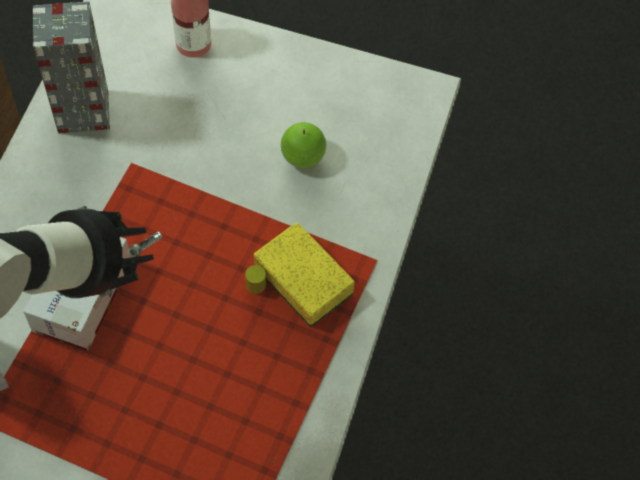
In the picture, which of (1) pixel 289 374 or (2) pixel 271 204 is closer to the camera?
(1) pixel 289 374

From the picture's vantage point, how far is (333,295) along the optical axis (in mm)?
1518

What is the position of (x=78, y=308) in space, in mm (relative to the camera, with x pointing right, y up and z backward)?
(-283, -80, -1473)

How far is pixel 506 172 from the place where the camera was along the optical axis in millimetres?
2641

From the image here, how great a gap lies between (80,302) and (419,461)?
1.039m

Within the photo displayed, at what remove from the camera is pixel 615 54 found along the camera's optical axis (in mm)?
2793

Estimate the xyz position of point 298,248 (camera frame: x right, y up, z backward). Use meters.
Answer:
(-0.026, -0.010, -1.546)

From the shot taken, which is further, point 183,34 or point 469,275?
point 469,275

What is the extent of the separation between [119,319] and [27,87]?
130.8 centimetres

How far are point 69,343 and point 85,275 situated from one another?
364 millimetres

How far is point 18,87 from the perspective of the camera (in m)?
2.706

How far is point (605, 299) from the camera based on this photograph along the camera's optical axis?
8.229 feet

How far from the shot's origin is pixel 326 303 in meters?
1.513

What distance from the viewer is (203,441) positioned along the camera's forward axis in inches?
57.60

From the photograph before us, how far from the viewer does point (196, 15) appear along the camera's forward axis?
5.391 ft

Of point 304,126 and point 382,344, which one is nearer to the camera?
point 304,126

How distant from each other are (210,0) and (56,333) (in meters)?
1.488

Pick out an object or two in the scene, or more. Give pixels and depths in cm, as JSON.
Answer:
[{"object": "cylinder", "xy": [255, 279], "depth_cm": 152.9}, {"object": "sponge", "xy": [304, 274], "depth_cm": 153.0}]
